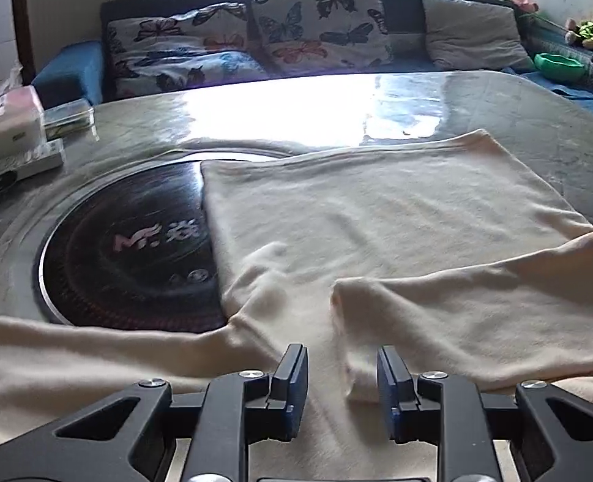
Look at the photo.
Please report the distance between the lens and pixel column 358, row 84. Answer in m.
Pixel column 358, row 84 sits 0.632m from the camera.
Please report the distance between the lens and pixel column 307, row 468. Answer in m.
Pixel column 307, row 468 sits 0.170m from the camera.
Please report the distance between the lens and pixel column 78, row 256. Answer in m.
Pixel column 78, row 256 sits 0.311m from the camera.
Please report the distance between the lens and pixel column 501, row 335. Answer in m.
Pixel column 501, row 335 sits 0.230m from the camera.
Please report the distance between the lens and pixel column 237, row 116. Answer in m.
Pixel column 237, row 116 sits 0.523m from the camera.
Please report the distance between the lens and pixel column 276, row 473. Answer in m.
Pixel column 276, row 473 sits 0.170m from the camera.
